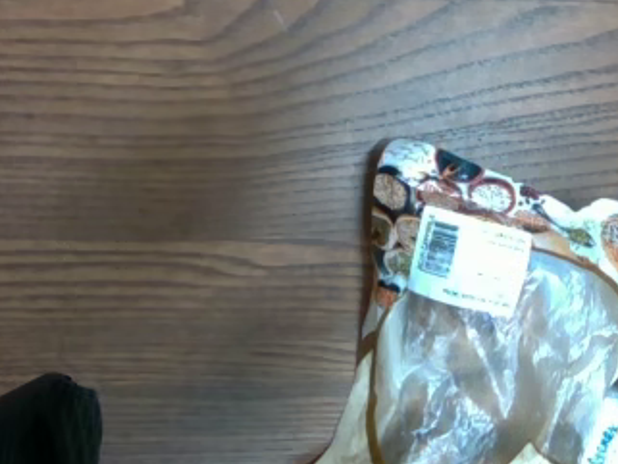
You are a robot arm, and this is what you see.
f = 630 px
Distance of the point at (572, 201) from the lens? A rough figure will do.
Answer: In this image, the depth of the point at (572, 201) is roughly 31 centimetres.
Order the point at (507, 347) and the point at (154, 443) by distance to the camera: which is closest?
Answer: Of the point at (507, 347) and the point at (154, 443), nearest the camera position is the point at (507, 347).
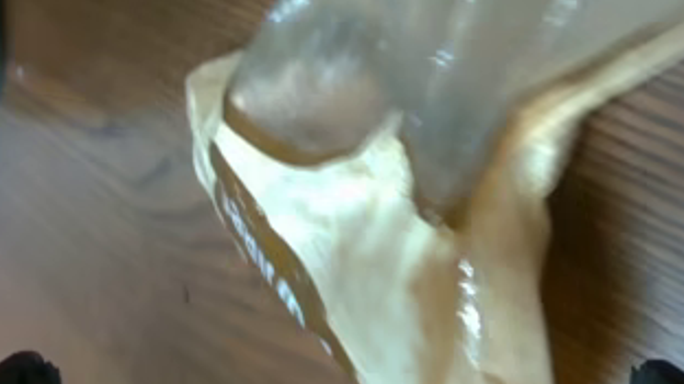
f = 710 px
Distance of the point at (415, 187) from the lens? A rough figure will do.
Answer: In this image, the depth of the point at (415, 187) is roughly 12 centimetres.
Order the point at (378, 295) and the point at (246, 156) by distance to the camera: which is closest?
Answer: Of the point at (378, 295) and the point at (246, 156), nearest the camera position is the point at (378, 295).
